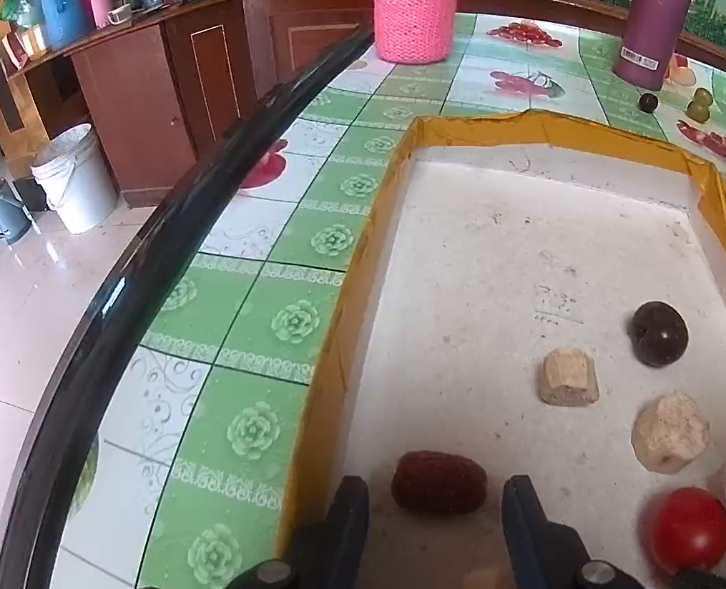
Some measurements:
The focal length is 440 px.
Between the red tomato seen at (687, 529) and the pink knit-covered jar seen at (414, 3), the more distant from the lens is the pink knit-covered jar.
Measured from the camera, the spot at (108, 299) is 8 inches away.
Of the dark red date seen at (438, 490) and the dark plum seen at (660, 332), nearest the camera position is the dark red date.
